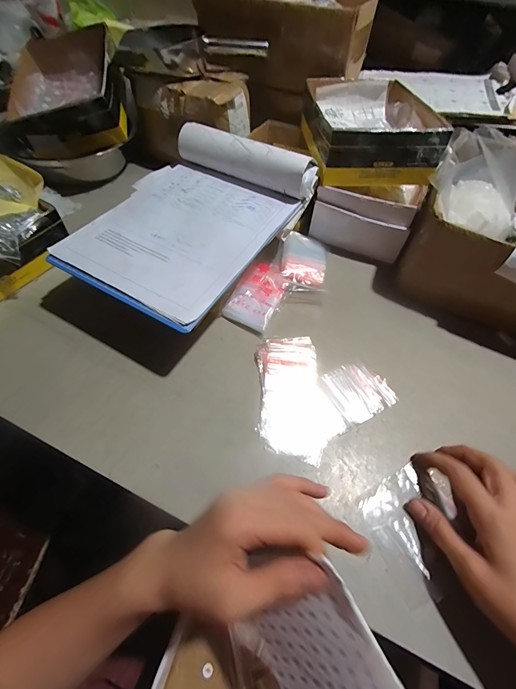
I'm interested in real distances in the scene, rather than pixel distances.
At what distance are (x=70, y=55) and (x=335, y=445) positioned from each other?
89.5 centimetres

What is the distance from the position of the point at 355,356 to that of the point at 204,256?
23.9 centimetres

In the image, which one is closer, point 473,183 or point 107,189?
point 473,183

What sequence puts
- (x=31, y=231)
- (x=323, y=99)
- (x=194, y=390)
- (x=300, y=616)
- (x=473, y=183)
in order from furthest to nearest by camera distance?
(x=323, y=99) → (x=473, y=183) → (x=31, y=231) → (x=194, y=390) → (x=300, y=616)

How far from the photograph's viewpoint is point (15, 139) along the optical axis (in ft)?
1.803

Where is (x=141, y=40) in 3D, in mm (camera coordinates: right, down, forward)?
(-217, -569, 571)

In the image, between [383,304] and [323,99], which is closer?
[383,304]

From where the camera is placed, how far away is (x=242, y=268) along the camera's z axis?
37.2 cm

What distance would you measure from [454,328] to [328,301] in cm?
19.0

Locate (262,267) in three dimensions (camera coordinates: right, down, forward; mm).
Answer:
(6, -117, 467)

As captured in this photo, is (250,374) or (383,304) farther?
(383,304)

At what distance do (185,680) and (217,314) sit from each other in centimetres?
40.4

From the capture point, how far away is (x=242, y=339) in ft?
1.339

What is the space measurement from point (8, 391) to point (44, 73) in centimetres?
69.5

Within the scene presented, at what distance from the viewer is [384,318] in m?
0.451

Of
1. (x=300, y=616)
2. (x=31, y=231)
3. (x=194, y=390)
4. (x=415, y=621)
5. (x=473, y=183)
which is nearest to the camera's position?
(x=300, y=616)

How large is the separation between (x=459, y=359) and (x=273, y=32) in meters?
0.649

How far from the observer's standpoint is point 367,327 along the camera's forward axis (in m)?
0.441

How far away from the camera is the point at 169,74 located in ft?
1.805

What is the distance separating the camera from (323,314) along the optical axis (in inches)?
17.58

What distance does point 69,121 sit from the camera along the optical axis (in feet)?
1.789

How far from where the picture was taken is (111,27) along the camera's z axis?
0.670m

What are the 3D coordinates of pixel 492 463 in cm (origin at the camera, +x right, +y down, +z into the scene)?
(22.0, 11.1, 28.5)
